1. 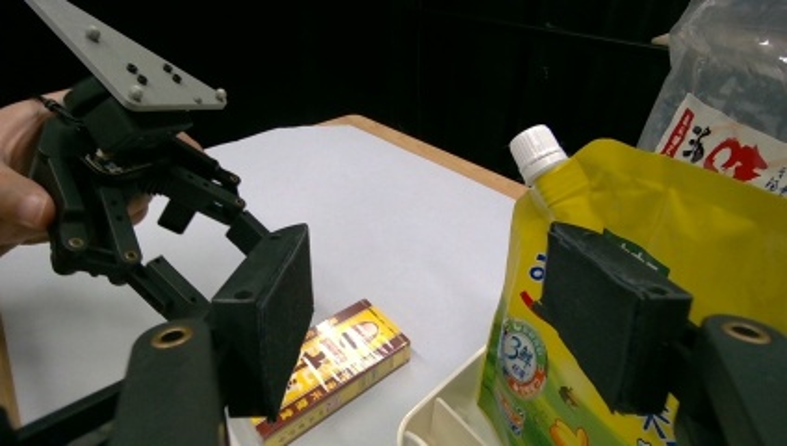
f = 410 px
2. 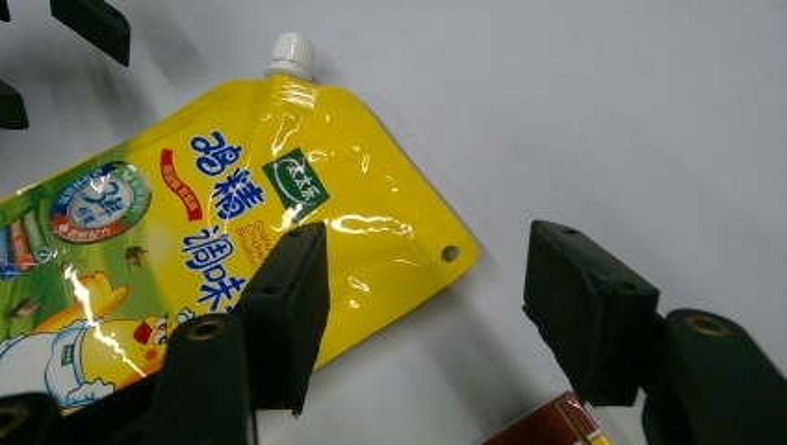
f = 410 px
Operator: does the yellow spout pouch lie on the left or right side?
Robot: left
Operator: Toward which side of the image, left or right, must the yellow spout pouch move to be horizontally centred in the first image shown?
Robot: left
